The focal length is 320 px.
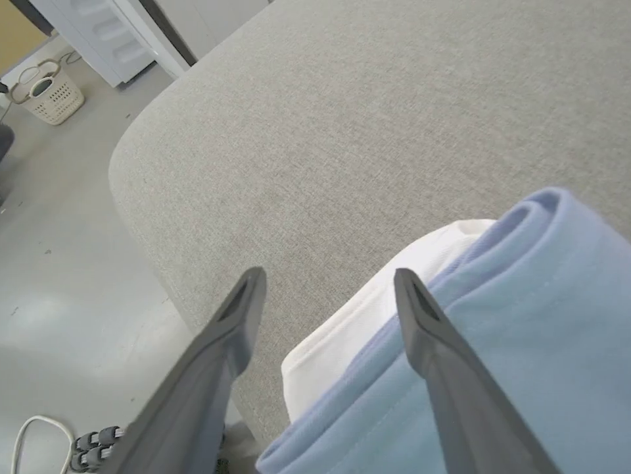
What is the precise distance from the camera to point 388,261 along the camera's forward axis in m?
0.196

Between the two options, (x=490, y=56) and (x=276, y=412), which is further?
(x=490, y=56)

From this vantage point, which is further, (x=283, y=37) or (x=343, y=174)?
(x=283, y=37)

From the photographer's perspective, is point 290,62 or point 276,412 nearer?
point 276,412

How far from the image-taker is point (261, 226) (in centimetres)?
25.9

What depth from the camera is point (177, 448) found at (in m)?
0.056

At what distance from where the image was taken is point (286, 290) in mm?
225

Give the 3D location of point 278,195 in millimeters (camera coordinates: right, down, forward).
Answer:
(-29, -33, 264)

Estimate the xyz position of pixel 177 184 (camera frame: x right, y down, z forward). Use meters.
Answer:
(-0.140, -0.053, 0.342)

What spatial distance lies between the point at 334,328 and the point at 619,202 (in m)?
0.168

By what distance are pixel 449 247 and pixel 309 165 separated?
13.6cm

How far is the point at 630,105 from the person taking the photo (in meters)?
0.187

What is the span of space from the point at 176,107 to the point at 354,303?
1.208ft

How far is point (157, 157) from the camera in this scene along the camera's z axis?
38.6cm

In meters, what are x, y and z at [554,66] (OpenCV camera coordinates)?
(0.168, -0.120, 0.223)

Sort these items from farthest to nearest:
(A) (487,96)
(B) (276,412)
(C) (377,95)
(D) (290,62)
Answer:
(D) (290,62)
(C) (377,95)
(A) (487,96)
(B) (276,412)

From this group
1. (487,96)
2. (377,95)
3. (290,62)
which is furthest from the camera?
(290,62)

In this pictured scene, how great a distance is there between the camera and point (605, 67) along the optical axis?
0.209m

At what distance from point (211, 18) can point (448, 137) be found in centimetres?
98.5

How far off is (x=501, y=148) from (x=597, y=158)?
5.2 centimetres

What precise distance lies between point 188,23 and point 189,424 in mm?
1097

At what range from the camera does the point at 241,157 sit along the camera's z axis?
0.310 metres

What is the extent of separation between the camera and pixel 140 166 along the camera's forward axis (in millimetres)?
397
